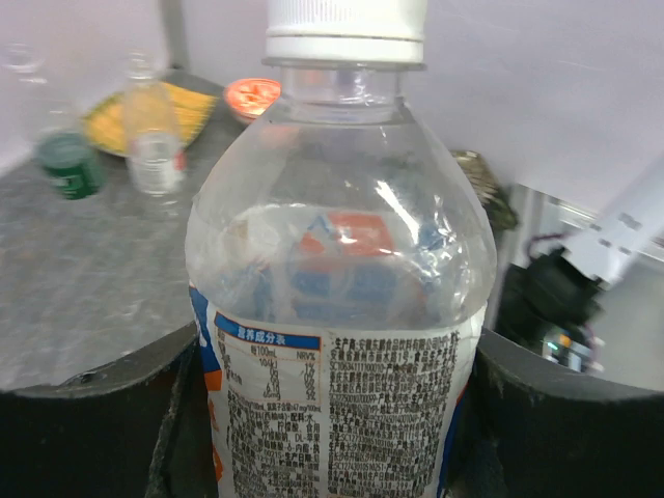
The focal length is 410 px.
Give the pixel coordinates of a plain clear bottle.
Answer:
(154, 145)

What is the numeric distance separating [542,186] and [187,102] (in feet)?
2.158

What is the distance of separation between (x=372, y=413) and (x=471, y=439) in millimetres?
34

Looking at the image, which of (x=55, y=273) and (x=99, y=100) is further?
(x=99, y=100)

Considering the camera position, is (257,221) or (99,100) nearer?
(257,221)

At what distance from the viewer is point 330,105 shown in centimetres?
7.9

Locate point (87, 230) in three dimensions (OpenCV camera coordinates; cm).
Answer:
(-33.7, -2.6, 54.1)

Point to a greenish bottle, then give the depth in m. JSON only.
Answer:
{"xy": [68, 167], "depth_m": 0.474}

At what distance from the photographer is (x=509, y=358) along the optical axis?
8.6cm

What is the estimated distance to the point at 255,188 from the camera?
0.077 meters

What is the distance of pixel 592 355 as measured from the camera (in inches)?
21.20

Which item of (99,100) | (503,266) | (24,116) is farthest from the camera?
(99,100)

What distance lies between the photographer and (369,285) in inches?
2.73

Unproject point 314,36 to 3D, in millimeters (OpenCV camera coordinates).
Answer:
(-4, -39, 73)

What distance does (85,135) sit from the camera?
485mm

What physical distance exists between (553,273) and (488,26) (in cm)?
39.1

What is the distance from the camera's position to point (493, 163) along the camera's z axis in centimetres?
74.6

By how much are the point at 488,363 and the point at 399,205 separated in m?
0.039

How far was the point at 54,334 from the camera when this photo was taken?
0.449 metres
